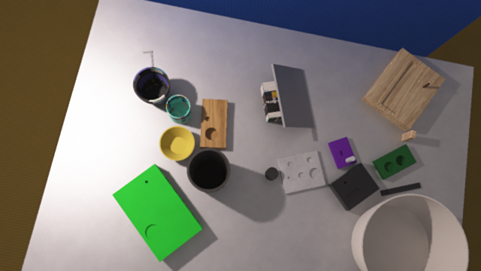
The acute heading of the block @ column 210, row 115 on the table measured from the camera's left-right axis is 88°.
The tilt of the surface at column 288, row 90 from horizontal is 39°.
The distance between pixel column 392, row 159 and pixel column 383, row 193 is 82 mm.
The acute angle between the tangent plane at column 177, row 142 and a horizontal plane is 0°.
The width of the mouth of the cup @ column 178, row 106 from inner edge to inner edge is 51 mm.
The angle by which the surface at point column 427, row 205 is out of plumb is 9°.
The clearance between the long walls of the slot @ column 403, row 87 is 43 mm.
